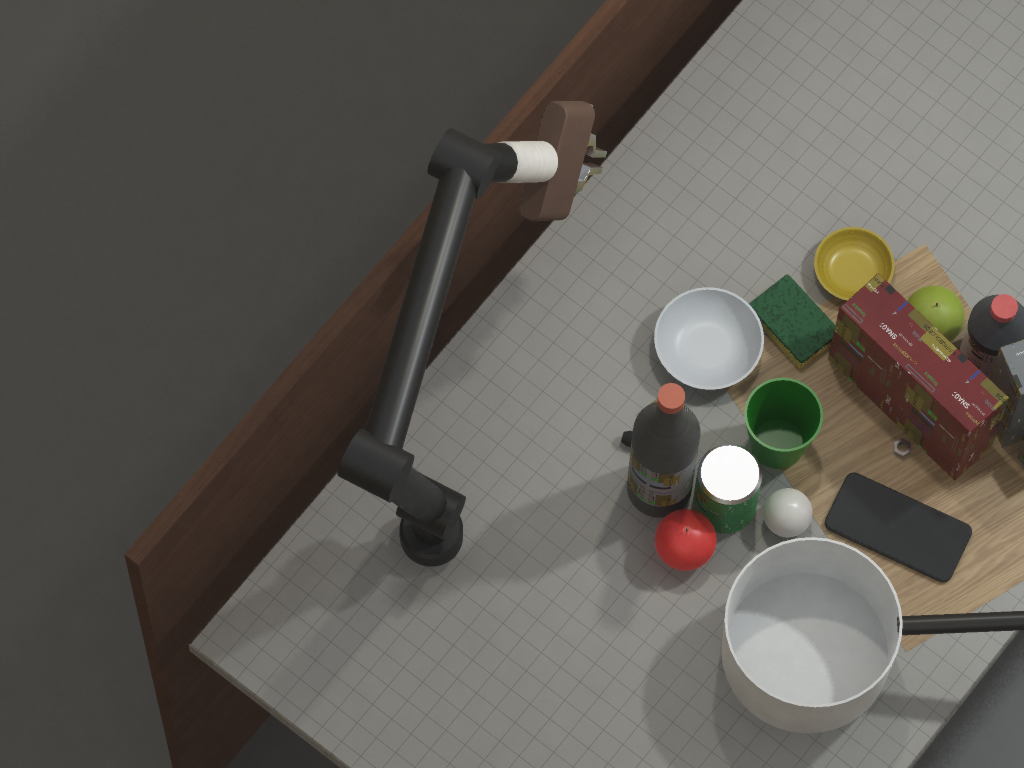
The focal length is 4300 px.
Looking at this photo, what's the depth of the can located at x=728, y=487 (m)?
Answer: 4.89 meters
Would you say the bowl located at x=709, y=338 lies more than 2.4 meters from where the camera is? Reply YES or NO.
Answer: YES
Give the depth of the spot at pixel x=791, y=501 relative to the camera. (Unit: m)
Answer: 4.94 meters
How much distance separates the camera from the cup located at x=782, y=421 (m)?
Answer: 5.03 meters
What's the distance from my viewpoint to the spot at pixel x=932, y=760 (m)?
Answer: 5.72 meters
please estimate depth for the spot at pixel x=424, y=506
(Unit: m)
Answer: 4.71 meters
